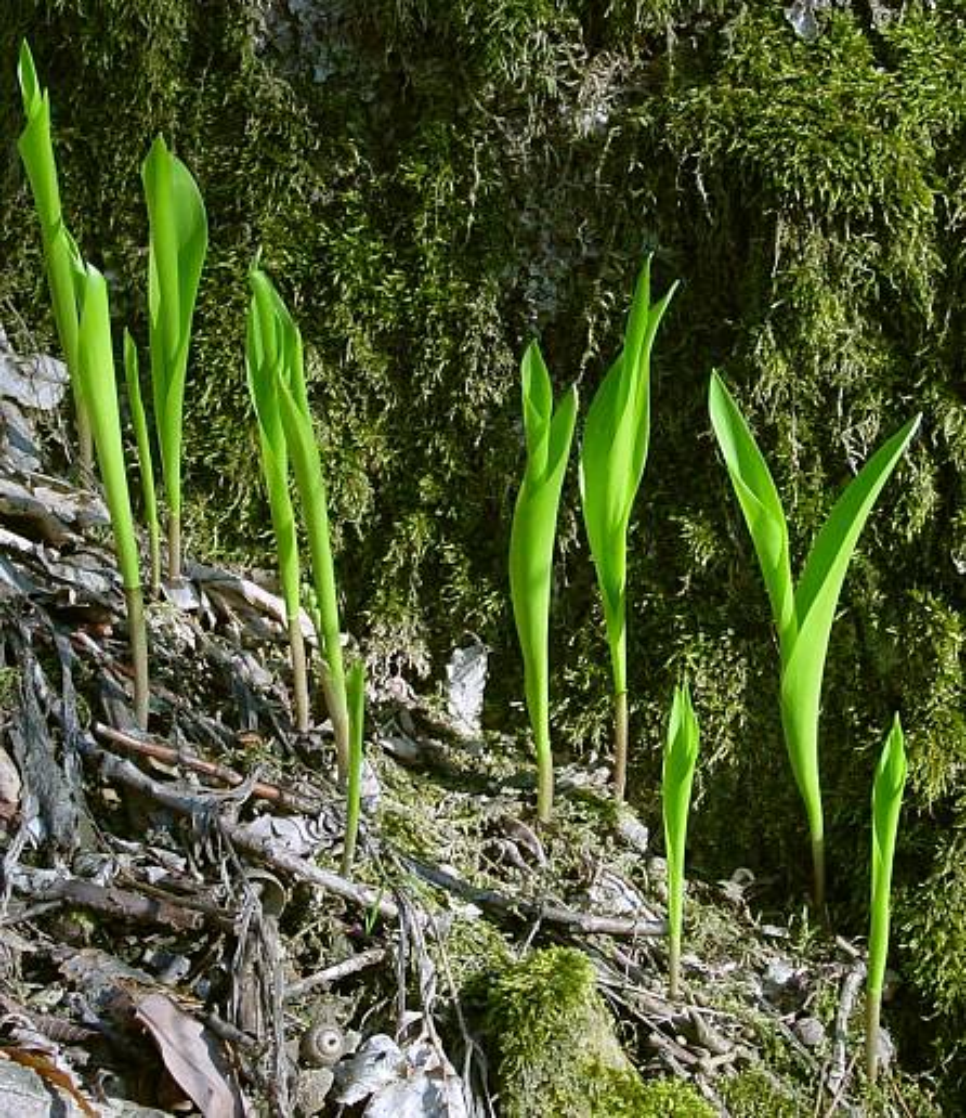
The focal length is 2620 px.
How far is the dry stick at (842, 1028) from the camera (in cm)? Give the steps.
Edge pixels: (857, 960), (831, 1092)
Physical size ≈ 4.2 cm
Size in pixels = sqrt((857 - 831)^2 + (1092 - 960)^2) = 135 px
Distance = focal length * physical size / size in pixels = 2620 * 4.2 / 135 = 81.5 cm
